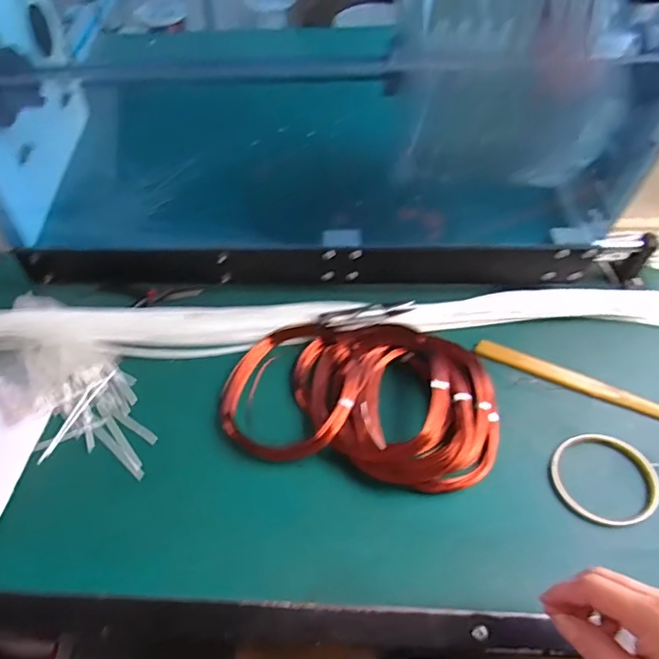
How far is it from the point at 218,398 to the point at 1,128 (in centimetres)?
38.8

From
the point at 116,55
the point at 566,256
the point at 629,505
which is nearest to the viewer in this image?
the point at 629,505

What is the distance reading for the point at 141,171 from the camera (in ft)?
2.22

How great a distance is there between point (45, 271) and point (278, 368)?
28.5cm

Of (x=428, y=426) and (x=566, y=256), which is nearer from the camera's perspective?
(x=428, y=426)

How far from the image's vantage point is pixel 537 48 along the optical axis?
52.4 cm

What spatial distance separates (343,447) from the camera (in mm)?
447

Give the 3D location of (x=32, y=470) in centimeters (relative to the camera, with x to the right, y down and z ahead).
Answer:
(-27.9, 13.3, 42.6)

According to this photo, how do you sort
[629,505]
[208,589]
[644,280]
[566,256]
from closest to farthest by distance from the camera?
[208,589] < [629,505] < [566,256] < [644,280]

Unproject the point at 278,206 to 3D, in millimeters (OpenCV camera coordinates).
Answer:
(-69, -141, 656)

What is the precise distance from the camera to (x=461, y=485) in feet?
1.47

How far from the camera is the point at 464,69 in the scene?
1.705ft

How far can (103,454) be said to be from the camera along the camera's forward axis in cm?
43.8

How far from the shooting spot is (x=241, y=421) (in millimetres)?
469

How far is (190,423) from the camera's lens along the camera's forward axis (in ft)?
1.53

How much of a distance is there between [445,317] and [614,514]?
24.0 cm

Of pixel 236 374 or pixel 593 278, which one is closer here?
pixel 236 374

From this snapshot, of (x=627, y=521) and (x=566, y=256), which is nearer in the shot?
(x=627, y=521)

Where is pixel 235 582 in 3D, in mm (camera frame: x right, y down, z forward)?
(-87, 233, 421)

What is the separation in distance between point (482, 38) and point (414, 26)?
2.43 inches

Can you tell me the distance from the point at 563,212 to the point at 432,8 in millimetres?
300

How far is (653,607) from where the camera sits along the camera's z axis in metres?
0.28

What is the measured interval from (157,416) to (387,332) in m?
0.24
